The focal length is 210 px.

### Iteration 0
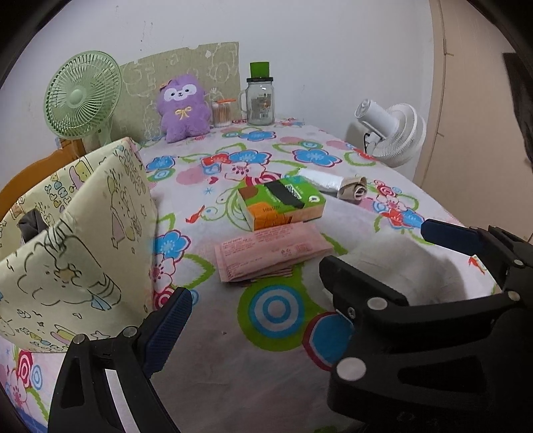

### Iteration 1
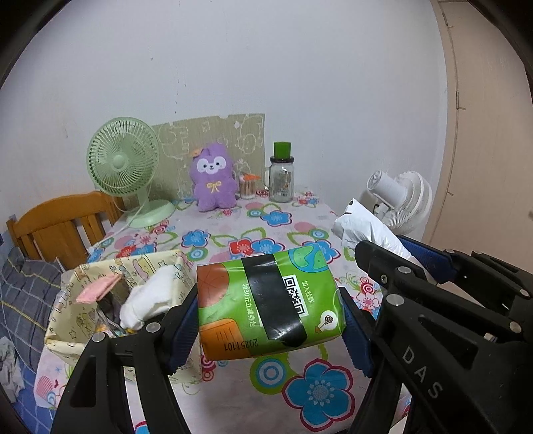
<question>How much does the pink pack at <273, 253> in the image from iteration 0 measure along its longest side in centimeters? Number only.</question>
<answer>9.1</answer>
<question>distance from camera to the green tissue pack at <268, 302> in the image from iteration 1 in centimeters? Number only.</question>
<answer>9.7</answer>
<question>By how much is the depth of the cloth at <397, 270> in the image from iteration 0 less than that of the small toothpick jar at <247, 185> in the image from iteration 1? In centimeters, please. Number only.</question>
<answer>53.4</answer>
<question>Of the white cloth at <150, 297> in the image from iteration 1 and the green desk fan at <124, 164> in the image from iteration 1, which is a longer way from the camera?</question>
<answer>green desk fan</answer>
